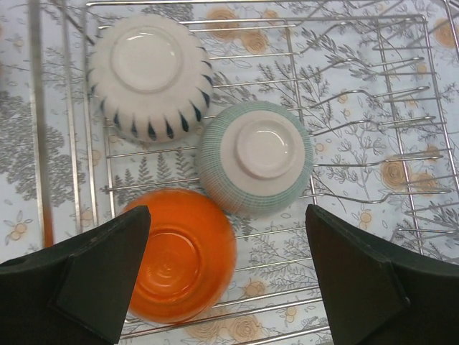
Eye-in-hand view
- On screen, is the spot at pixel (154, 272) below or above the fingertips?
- below
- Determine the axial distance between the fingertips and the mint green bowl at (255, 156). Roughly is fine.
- 7 cm
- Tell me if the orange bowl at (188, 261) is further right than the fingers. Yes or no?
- no
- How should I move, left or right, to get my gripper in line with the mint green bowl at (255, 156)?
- right
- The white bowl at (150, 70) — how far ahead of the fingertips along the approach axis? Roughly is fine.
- 12 cm
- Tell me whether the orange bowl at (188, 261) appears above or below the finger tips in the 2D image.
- below
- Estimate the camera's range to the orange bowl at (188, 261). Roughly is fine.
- 20 cm
